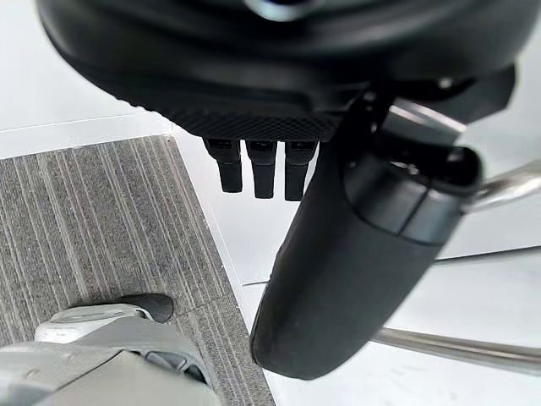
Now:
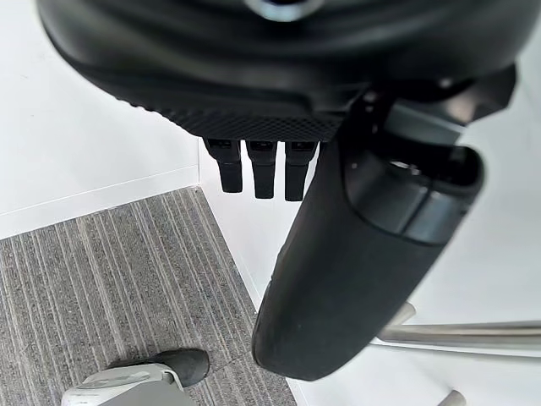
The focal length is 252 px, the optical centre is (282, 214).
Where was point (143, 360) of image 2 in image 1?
[108, 301]
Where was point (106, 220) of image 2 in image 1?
[69, 159]
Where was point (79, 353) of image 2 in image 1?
[38, 291]
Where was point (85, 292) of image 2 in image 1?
[45, 231]
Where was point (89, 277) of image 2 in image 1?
[49, 216]
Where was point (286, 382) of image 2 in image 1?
[245, 329]
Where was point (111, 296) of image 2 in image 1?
[73, 237]
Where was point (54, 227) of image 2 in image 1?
[12, 160]
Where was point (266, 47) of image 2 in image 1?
on the gripper
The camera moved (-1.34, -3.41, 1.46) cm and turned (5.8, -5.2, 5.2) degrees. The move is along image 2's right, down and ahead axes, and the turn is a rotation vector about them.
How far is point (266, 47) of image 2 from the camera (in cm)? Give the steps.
In image 1: it moves with the camera, so can't triangulate
Depth by eye ≈ 4.1 cm
